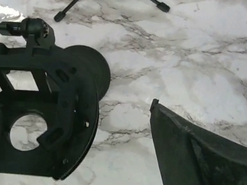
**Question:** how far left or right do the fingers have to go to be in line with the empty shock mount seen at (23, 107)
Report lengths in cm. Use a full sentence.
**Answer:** Seen from the wrist camera, the empty shock mount seen at (23, 107) is offset from the fingertips by 4.4 cm to the left.

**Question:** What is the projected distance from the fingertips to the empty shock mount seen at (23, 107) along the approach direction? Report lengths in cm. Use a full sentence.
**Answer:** Moving straight along its axis, the tool tip reaches the level of the empty shock mount seen at (23, 107) after 3.8 cm.

